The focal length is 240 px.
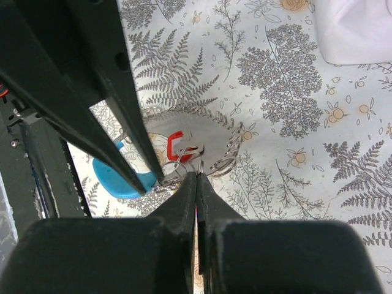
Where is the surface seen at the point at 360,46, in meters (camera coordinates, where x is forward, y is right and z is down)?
(0.228, 0.156, -0.100)

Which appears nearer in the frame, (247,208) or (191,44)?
(247,208)

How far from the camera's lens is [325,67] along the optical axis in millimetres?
254

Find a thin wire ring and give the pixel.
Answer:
(200, 168)

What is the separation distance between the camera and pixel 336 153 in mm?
244

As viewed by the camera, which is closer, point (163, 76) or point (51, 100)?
point (51, 100)

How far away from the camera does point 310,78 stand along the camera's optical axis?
0.845ft

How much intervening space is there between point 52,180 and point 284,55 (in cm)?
34.7

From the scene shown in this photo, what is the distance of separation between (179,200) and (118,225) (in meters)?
0.07

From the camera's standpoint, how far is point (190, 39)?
30.1cm

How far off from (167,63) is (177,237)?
294 mm

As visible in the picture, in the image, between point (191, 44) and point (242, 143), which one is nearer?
point (242, 143)

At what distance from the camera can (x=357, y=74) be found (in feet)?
0.80

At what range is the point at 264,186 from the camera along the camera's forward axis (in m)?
0.26

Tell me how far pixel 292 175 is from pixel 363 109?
9.7 centimetres

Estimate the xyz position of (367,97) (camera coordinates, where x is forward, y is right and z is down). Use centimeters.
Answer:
(24.1, 17.2, -5.3)

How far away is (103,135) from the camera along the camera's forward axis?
133 millimetres

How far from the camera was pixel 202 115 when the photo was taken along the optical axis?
0.917ft
